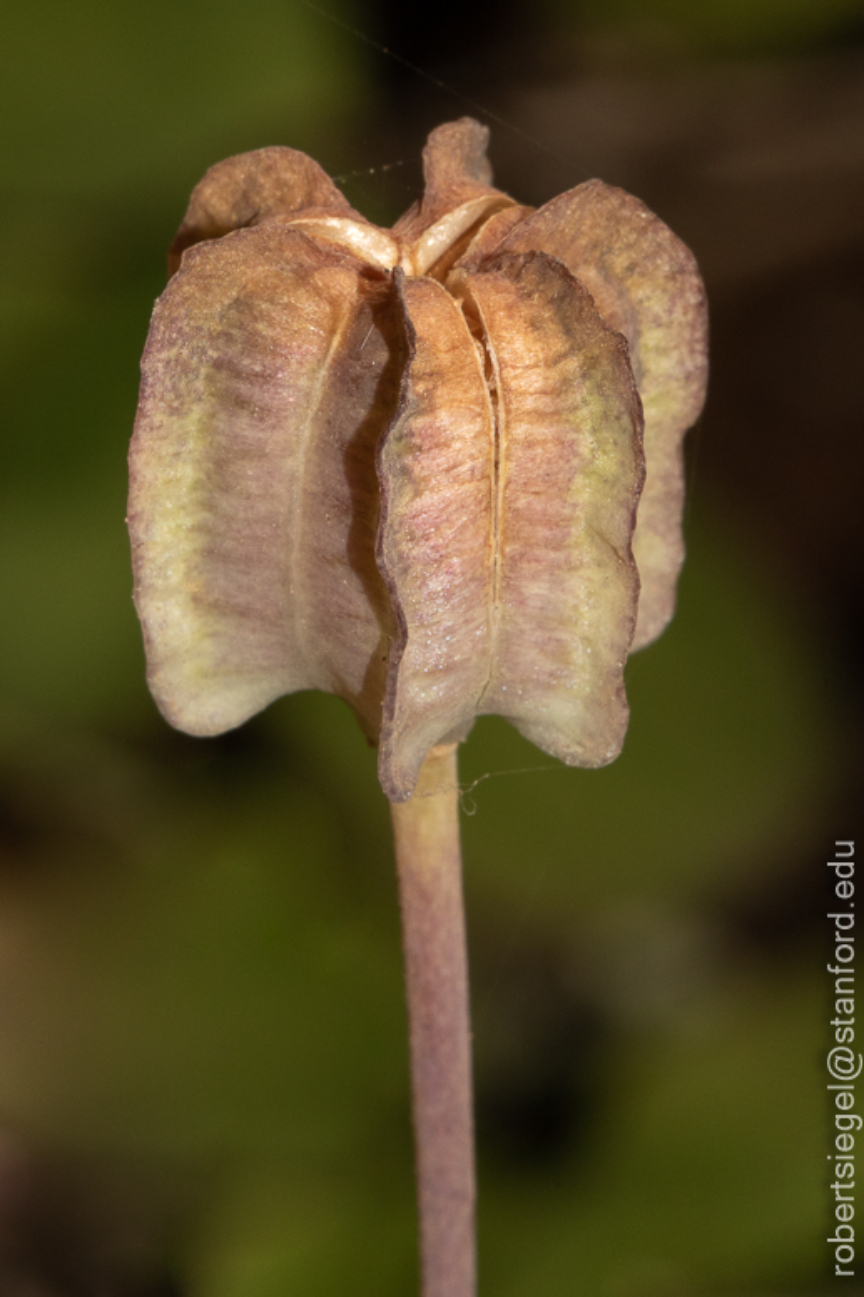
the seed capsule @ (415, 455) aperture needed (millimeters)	19
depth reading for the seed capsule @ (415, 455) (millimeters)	60
